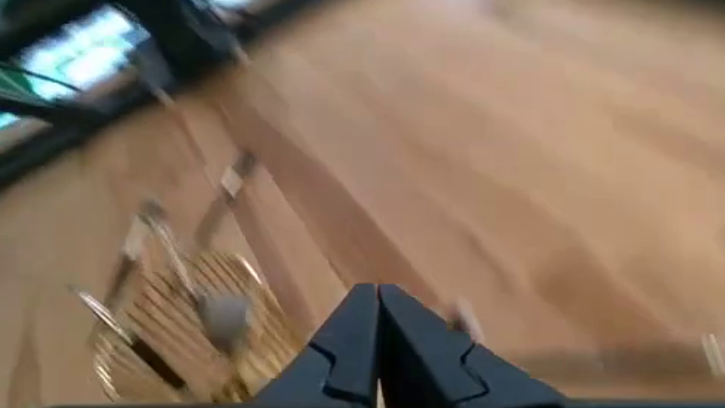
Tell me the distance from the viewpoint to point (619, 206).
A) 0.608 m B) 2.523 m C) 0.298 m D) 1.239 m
C
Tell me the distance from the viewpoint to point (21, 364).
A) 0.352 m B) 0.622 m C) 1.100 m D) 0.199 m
A
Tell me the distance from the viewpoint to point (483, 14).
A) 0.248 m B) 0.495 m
B
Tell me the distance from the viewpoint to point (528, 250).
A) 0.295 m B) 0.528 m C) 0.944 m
A
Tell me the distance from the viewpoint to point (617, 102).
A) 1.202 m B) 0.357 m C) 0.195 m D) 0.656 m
B
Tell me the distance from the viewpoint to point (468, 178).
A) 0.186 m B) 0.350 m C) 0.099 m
B
